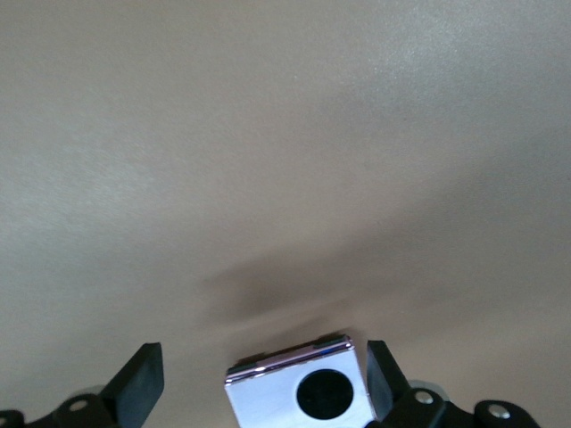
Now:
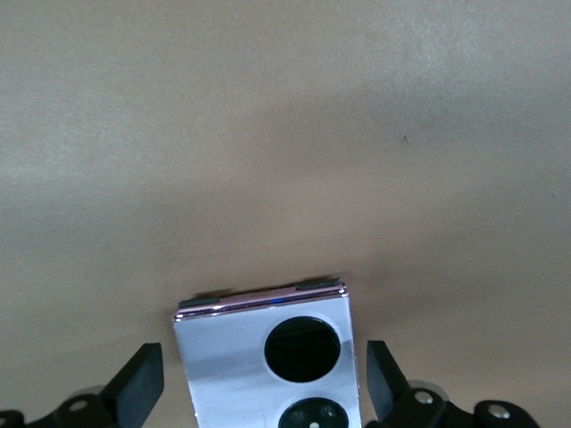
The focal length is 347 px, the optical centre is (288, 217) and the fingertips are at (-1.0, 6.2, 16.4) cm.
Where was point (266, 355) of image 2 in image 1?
[298, 401]
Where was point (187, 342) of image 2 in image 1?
[238, 400]
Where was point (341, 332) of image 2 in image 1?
[352, 377]
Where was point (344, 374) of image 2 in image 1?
[360, 409]
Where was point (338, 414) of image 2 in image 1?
out of view
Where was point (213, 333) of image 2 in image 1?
[256, 391]
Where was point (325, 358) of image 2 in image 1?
[343, 398]
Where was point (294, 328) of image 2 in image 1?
[316, 378]
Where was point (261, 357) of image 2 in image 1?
[295, 403]
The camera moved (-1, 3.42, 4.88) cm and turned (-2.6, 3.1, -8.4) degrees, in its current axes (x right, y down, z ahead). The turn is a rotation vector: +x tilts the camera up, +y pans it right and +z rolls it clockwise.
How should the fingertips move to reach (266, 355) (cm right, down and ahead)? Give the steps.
In image 1: (298, 401)
Lens distortion: small
Without the rotation = (298, 401) rotated by (2.6, -3.1, 8.4) degrees = (254, 380)
Disparity in y = 380 - 355 = 25 px
Pixels from centre = 380 - 217 = 163 px
Depth = (focal length * move down - pixels from centre * move ahead) / disparity = (347 * 3.42 - 163 * 4.88) / 25 = (1186.74 - 795.44) / 25 = 391.3 / 25 = 15.7 cm
Right of the camera = (x - centre x) * depth / focal length = (266 - 288) * 15.7 / 347 = -1.0 cm
Down from the camera = (y - centre y) * depth / focal length = (355 - 217) * 15.7 / 347 = 6.2 cm
Offset = (right, down, depth) - fingertips = (-1.0, 6.2, 15.7) - (-1.0, 6.2, 16.4) = (0.0, 0.0, -0.7) cm
Between the fingers? yes
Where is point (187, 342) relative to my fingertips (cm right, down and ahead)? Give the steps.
In image 1: (238, 400)
Lens distortion: small
Without the rotation = (238, 400) rotated by (2.6, -3.1, 8.4) degrees = (195, 372)
Disparity in y = 372 - 342 = 30 px
Pixels from centre = 372 - 217 = 155 px
Depth = (focal length * move down - pixels from centre * move ahead) / disparity = (347 * 3.42 - 155 * 4.88) / 30 = (1186.74 - 756.4) / 30 = 430.34 / 30 = 14.3 cm
Right of the camera = (x - centre x) * depth / focal length = (187 - 288) * 14.3 / 347 = -4.2 cm
Down from the camera = (y - centre y) * depth / focal length = (342 - 217) * 14.3 / 347 = 5.2 cm
Offset = (right, down, depth) - fingertips = (-4.2, 5.2, 14.3) - (-1.0, 6.2, 16.4) = (-3.2, -1.0, -2.1) cm
Between the fingers? maybe
